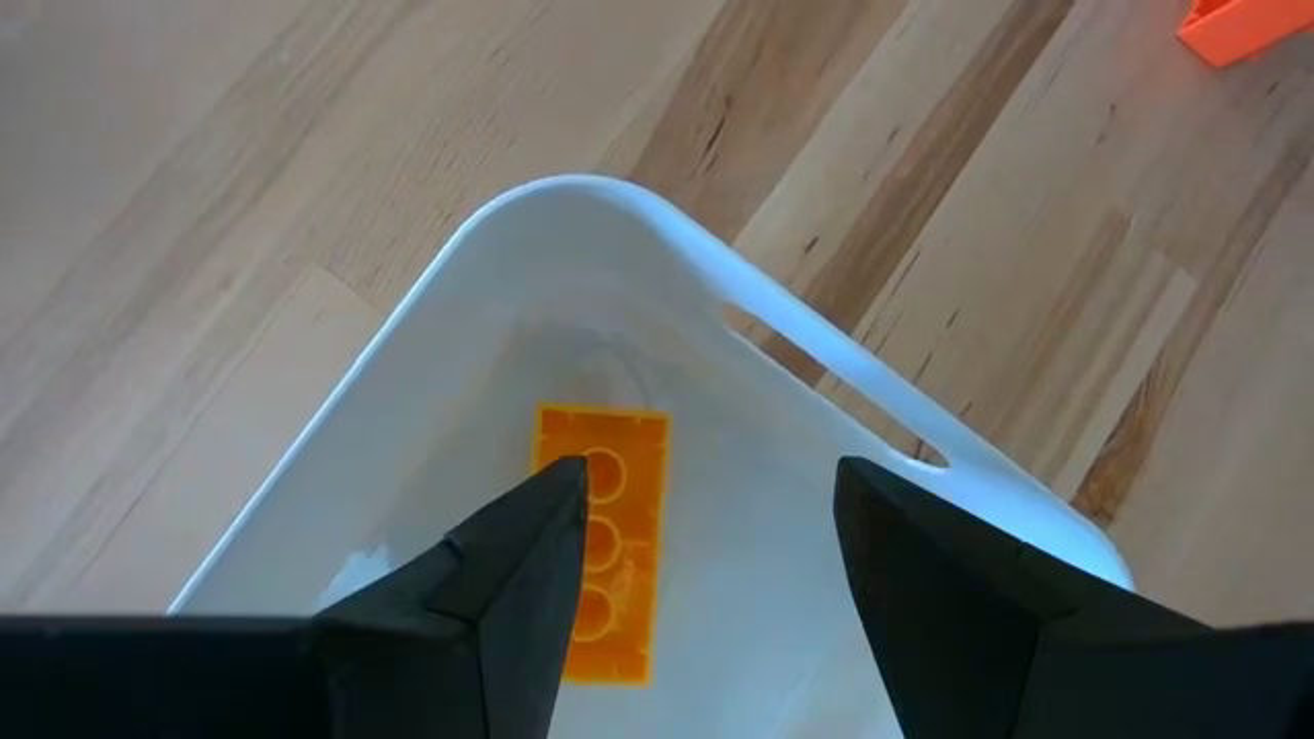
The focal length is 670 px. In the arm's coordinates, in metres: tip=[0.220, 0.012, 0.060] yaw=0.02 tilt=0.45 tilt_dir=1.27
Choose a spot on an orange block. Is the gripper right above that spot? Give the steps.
Orange block: at (619, 440)
Going straight down, the gripper lands at: (657, 464)
Gap right in the picture ~ -0.014 m
Gap up in the picture ~ 0.008 m
Picture right, in the arm's axes = (cos(yaw), sin(yaw)) = (cos(0.02), sin(0.02)) = (1.000, 0.020)
Picture up, in the arm's axes = (-sin(yaw), cos(yaw)) = (-0.020, 1.000)
Move = gap right * picture right + gap up * picture up = -0.014 * (1.000, 0.020) + 0.008 * (-0.020, 1.000) = (-0.014, 0.008) m
Goal = tip + move = (0.220, 0.012) + (-0.014, 0.008) = (0.206, 0.020) m
Distance to move = sqrt((-0.014)**2 + 0.008**2) = 0.016 m
Lined up (within 0.02 m)? 0.016 < 0.02, so yes
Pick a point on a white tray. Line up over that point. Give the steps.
White tray: at (571, 294)
Going straight down, the gripper lands at: (657, 464)
Gap right in the picture ~ -0.024 m
Gap up in the picture ~ 0.047 m
Picture right, in the arm's axes = (cos(yaw), sin(yaw)) = (cos(0.02), sin(0.02)) = (1.000, 0.020)
Picture up, in the arm's axes = (-sin(yaw), cos(yaw)) = (-0.020, 1.000)
Move = gap right * picture right + gap up * picture up = -0.024 * (1.000, 0.020) + 0.047 * (-0.020, 1.000) = (-0.025, 0.047) m
Goal = tip + move = (0.220, 0.012) + (-0.025, 0.047) = (0.195, 0.059) m
Distance to move = sqrt((-0.025)**2 + 0.047**2) = 0.053 m
Lined up before the move (within 0.02 m)? 0.053 >= 0.02, so no
